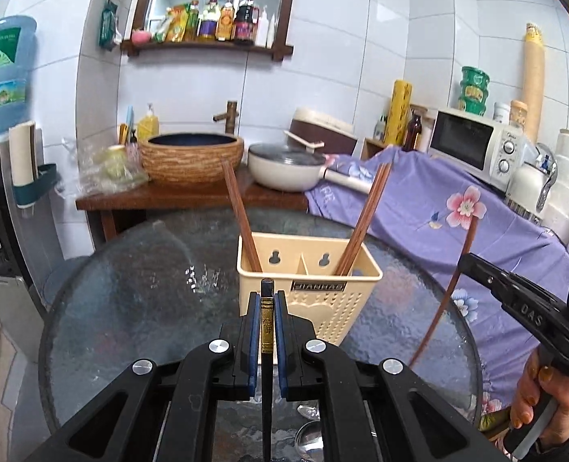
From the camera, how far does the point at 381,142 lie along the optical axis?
48.53 inches

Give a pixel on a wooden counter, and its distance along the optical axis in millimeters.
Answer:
(188, 197), 721 millimeters

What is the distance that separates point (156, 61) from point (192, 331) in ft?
3.72

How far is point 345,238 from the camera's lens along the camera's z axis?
2.133 ft

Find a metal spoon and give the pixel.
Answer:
(310, 448)

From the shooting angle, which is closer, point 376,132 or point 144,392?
point 144,392

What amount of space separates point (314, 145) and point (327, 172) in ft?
0.41

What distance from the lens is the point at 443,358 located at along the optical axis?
320 millimetres

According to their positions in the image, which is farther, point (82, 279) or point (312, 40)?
point (312, 40)

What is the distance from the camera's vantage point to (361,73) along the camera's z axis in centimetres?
110.3

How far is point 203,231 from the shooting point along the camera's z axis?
568 millimetres

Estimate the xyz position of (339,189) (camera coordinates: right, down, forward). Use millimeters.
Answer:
(194, -148, 862)

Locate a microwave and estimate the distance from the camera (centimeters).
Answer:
(472, 146), 74.8 centimeters

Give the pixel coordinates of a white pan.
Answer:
[285,167]

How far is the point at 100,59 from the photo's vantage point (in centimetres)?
56.5

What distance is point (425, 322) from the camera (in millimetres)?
398

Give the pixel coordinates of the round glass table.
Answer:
(140,306)

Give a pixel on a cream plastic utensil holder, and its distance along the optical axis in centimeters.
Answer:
(310, 290), 23.1 centimeters

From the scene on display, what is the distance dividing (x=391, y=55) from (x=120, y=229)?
160.9cm

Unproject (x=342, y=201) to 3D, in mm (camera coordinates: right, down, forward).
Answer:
(205, -106, 860)

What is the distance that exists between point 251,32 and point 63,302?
43.36 inches

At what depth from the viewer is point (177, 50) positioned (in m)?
0.83
